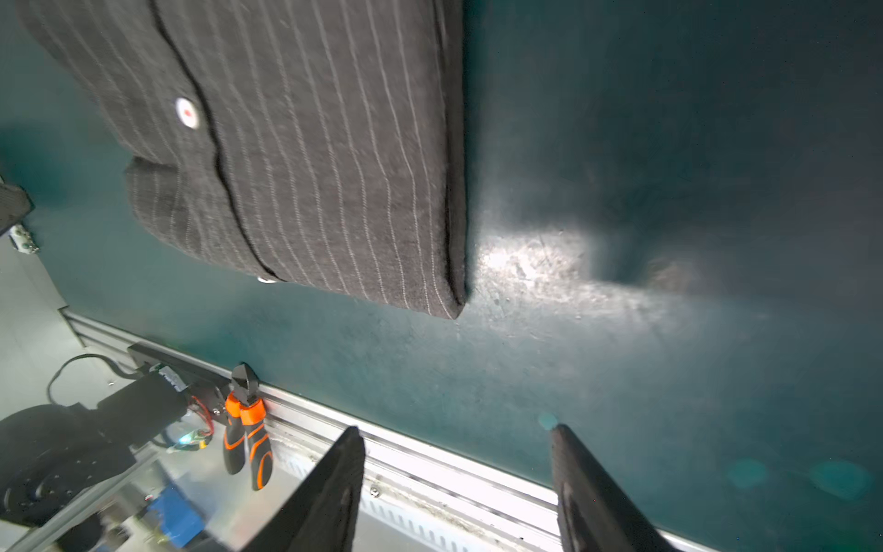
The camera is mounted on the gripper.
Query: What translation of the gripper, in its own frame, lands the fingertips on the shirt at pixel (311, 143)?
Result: 5.2 cm left, 7.4 cm up, 7.0 cm forward
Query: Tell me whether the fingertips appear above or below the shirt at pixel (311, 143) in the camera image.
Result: Below
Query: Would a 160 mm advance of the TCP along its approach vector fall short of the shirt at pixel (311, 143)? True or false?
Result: False
